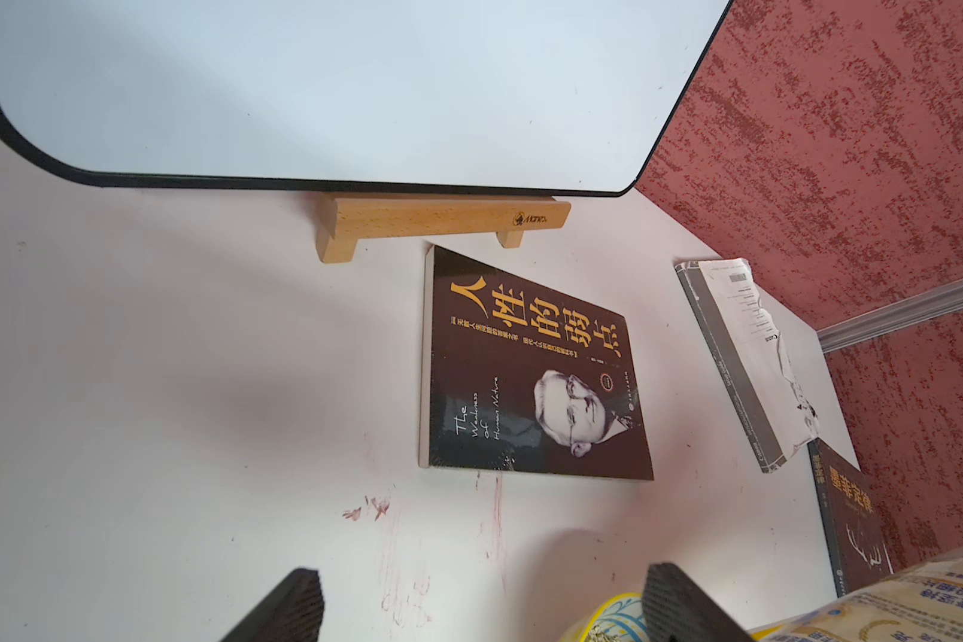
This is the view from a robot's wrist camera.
(1) Tell me which way, left or right, the TCP should go for the dark book at pixel <529, 402>.
1. right 2. left
Solution: 1
(2) Give me the depth of the dark book at pixel <529, 402>.
1. 59.1cm 2. 29.0cm
Solution: 2
